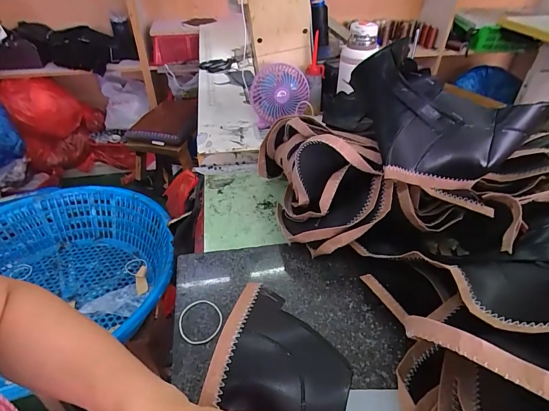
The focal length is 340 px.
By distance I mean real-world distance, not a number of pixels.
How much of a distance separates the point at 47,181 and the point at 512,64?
2.30m

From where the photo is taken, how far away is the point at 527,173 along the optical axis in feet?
1.59

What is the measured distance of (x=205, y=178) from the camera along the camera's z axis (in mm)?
661

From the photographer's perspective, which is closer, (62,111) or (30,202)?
(30,202)

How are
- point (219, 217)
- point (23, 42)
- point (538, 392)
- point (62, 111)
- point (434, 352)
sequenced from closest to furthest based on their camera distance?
point (538, 392), point (434, 352), point (219, 217), point (23, 42), point (62, 111)

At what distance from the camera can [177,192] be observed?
711mm

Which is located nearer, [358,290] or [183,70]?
[358,290]

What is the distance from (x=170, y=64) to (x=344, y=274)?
1.32 metres

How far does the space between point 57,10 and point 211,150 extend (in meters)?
1.17

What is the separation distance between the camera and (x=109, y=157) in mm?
1673

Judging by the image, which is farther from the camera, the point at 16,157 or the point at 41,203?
the point at 16,157

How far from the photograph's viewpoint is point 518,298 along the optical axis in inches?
12.08

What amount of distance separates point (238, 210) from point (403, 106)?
31.0 cm

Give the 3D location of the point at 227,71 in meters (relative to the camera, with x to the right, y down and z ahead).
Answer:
(-0.134, -0.388, 0.976)

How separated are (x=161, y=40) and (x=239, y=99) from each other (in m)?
0.80

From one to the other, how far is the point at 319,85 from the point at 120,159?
4.171 ft

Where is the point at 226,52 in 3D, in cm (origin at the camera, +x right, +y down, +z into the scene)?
(-16.5, -52.5, 115.6)

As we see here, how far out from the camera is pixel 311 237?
17.52 inches

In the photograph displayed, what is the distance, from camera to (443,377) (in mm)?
299

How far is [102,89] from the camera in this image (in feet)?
5.06

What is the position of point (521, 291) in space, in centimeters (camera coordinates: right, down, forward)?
(23.1, 8.1, 31.7)

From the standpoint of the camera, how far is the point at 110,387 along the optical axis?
0.25 meters

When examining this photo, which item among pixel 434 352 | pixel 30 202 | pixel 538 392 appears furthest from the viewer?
pixel 30 202
